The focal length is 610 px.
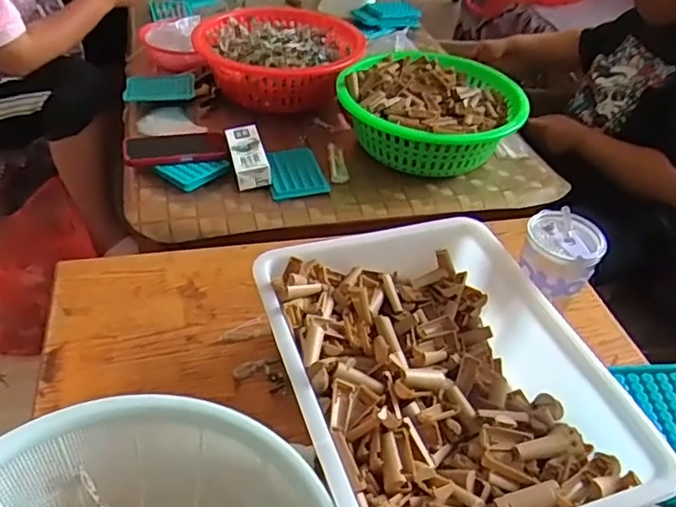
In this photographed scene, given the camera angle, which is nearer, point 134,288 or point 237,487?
point 237,487

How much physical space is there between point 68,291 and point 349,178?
1.563 feet

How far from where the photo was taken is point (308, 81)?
109.3 cm

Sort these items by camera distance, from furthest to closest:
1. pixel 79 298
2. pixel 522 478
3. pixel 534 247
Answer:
pixel 79 298 > pixel 534 247 > pixel 522 478

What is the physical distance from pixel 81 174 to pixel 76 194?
0.06 meters

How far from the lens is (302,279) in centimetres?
64.3

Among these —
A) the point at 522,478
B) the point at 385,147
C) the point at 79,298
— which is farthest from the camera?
the point at 385,147

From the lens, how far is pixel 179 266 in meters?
0.80

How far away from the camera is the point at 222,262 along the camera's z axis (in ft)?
2.65

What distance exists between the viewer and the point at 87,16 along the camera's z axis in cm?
129.2

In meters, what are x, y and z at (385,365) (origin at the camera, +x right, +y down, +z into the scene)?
(0.046, 0.109, 0.589)

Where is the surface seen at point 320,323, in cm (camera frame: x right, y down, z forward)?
(-1.7, 7.1, 61.8)

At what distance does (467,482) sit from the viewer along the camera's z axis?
0.52 m

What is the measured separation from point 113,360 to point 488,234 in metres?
0.45

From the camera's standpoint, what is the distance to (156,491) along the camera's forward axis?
0.55 meters

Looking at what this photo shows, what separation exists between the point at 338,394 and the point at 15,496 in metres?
0.28

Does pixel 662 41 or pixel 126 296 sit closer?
pixel 126 296

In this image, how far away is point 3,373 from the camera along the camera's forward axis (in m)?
1.28

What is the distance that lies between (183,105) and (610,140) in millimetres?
824

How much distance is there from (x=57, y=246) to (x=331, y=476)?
1.16 metres

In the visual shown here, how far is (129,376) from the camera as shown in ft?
2.17

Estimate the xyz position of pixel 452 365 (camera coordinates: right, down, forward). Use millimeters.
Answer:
(120, 118, 641)
